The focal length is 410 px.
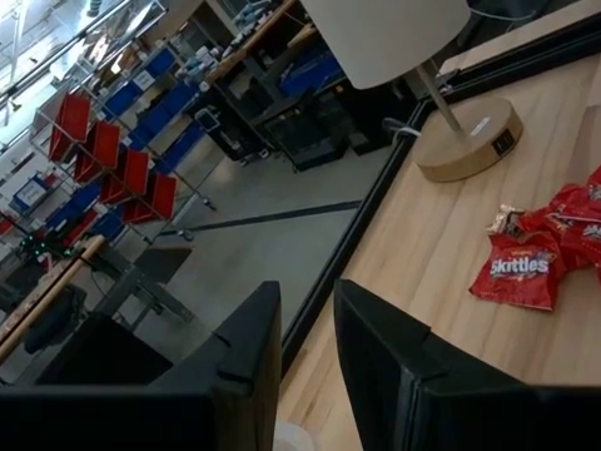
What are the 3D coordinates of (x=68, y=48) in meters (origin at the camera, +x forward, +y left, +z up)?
(4.818, 2.910, 2.222)

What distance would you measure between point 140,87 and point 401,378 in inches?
208.33

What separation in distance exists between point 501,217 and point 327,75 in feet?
9.35

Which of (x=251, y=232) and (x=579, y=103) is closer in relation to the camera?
(x=579, y=103)

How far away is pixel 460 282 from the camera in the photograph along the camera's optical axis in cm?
43.9

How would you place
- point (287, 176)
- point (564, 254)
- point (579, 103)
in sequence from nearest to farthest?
point (564, 254) < point (579, 103) < point (287, 176)

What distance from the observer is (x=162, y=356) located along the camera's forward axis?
2.39 m

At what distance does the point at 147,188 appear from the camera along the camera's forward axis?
3661mm

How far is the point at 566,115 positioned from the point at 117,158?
141.24 inches

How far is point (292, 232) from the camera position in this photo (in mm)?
2711

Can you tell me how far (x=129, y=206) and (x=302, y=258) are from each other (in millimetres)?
2161

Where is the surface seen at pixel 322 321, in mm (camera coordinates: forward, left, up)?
(533, -27, -125)

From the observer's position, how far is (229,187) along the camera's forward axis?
173.00 inches

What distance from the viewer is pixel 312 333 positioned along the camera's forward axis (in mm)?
527

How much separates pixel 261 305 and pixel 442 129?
0.59 metres

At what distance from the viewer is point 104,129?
3.43 meters

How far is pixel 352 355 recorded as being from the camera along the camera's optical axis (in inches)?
3.49

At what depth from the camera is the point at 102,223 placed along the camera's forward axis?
3926mm

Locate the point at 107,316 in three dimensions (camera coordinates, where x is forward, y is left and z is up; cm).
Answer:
(220.7, 110.2, -51.8)

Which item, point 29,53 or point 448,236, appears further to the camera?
point 29,53

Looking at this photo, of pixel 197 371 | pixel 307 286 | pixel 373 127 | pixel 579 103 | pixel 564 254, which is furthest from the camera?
pixel 373 127

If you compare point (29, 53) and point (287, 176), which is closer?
point (287, 176)

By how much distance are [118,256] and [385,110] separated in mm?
1943
